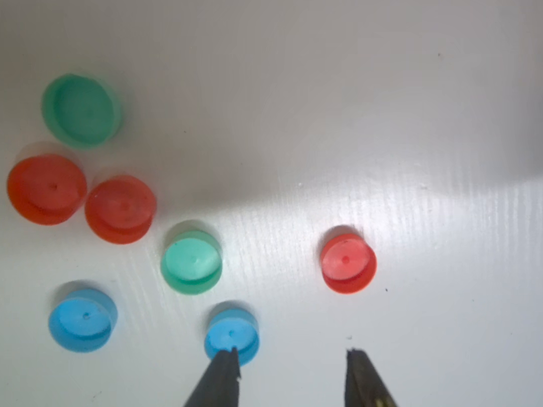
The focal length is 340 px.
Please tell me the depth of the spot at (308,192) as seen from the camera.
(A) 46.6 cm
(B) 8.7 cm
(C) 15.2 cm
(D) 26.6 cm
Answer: C
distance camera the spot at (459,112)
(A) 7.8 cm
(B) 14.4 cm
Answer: B
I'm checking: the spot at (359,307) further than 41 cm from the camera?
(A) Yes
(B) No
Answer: B
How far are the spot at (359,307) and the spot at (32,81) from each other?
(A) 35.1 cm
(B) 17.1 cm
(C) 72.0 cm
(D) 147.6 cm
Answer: B
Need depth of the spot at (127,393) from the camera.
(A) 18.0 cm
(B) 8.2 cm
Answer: A
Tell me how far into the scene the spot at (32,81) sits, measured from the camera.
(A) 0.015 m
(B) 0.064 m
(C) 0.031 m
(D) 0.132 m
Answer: D
